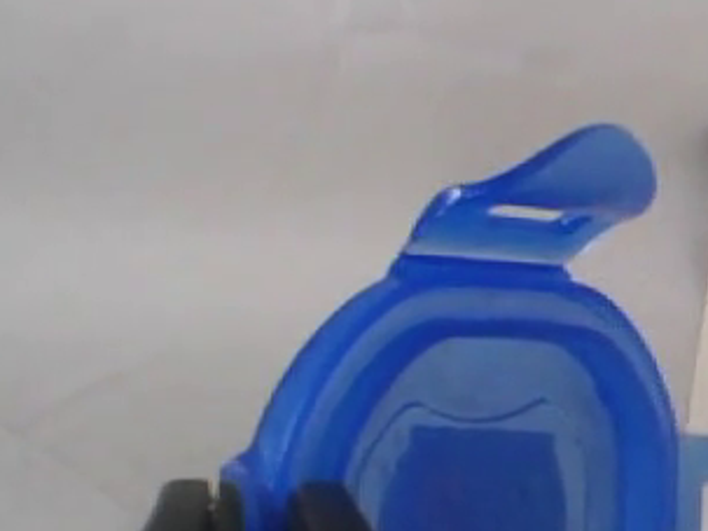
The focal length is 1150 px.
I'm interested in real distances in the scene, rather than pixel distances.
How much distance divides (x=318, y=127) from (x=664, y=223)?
165 mm

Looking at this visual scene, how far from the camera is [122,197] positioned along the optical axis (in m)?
0.484

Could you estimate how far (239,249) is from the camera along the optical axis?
0.495 m

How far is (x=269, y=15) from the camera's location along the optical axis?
0.495 metres

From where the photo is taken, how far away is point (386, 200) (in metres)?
0.509

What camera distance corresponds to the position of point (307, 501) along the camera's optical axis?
0.354 feet

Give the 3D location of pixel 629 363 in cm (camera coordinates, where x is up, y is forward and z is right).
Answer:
(-1.3, 15.7, 3.7)

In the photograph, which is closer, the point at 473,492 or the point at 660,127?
the point at 473,492

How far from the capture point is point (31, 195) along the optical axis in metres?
0.477

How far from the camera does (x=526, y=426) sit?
0.501 feet

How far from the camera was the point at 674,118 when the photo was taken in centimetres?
53.5

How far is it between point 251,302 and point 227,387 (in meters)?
0.038

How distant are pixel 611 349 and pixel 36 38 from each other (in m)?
0.376

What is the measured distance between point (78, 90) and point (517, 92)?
0.629 ft

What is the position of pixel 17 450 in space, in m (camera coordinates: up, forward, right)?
(-0.078, 0.476, -0.142)

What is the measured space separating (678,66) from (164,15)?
23.0 cm

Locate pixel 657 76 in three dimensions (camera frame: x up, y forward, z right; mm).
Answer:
(84, 533, 135)

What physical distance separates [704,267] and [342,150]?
17.8cm

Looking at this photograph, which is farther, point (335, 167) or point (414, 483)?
point (335, 167)

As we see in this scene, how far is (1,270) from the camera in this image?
1.557 ft
